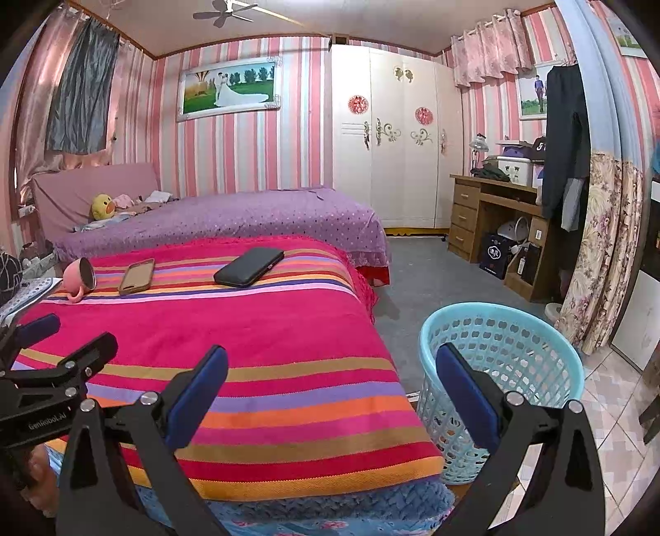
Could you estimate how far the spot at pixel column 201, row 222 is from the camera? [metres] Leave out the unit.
1.14
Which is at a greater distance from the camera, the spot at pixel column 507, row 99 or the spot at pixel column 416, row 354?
spot at pixel column 507, row 99
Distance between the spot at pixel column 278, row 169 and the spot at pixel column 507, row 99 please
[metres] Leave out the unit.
2.74
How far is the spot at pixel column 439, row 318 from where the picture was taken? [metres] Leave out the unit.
0.34
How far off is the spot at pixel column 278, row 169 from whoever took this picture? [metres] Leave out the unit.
2.88
